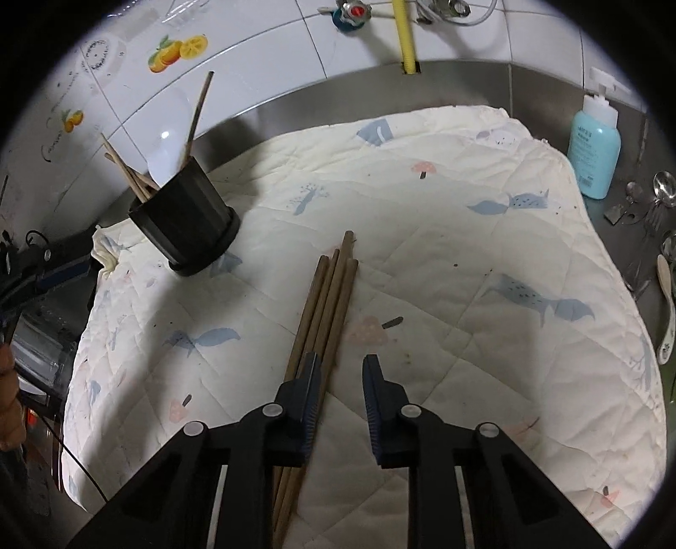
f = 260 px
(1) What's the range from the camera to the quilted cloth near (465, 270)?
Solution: 17.3 centimeters.
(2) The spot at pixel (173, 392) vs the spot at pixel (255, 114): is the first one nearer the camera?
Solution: Yes.
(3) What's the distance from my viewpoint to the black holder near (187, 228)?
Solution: 23.8 centimeters.
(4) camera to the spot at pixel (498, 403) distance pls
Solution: 11.8 centimeters.
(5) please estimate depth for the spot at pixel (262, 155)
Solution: 32.9 centimeters.
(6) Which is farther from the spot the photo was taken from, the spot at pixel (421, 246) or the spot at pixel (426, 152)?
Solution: The spot at pixel (426, 152).
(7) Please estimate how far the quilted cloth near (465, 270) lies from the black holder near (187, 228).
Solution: 26.8 centimeters.
